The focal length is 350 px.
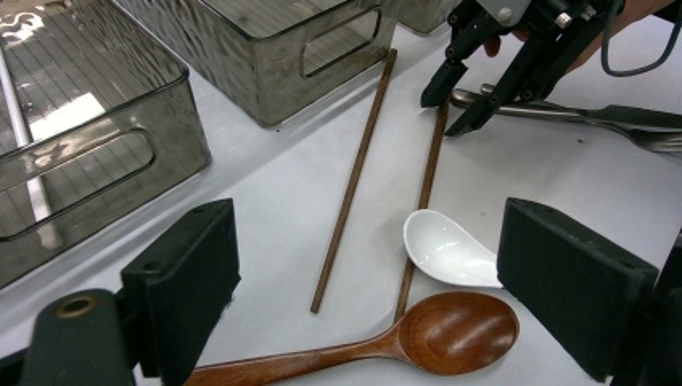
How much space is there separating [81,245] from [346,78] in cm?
22.4

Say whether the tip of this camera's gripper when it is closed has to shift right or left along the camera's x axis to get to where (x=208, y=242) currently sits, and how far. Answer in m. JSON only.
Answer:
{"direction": "left", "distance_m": 0.040}

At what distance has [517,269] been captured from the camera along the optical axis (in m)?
0.091

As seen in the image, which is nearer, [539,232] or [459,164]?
[539,232]

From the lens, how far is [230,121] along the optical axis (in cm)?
26.9

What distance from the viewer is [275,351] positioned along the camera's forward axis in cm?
18.5

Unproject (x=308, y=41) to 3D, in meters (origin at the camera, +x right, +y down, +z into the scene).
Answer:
(-0.022, -0.101, 0.230)

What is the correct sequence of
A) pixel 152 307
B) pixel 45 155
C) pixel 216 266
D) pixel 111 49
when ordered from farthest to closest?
pixel 111 49 > pixel 45 155 > pixel 216 266 > pixel 152 307

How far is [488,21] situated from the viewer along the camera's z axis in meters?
0.229

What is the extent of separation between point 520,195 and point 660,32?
13.50 inches

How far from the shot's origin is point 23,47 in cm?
28.9

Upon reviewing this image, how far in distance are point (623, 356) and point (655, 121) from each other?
0.319 meters

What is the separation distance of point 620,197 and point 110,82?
1.338ft

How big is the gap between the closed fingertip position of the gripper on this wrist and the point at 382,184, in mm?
139

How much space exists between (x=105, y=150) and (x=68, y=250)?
7.3cm

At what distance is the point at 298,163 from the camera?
25.3 cm

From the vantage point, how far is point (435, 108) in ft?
0.978

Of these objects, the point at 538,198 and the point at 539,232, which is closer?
the point at 539,232

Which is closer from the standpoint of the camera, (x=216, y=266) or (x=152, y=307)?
(x=152, y=307)

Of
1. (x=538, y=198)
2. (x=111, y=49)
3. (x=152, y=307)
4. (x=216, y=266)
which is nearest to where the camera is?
(x=152, y=307)

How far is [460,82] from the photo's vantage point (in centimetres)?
32.0

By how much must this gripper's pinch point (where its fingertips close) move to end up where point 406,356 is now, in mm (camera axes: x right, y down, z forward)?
(24, 76, 65)

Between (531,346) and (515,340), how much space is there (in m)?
0.025

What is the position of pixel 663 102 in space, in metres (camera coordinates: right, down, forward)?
(0.312, -0.088, 0.335)

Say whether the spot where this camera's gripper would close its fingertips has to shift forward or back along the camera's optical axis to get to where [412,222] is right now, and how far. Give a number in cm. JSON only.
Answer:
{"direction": "forward", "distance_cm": 9.6}

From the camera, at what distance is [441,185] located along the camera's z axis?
25.4 centimetres

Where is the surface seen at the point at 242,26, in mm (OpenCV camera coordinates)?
(-94, -159, 332)
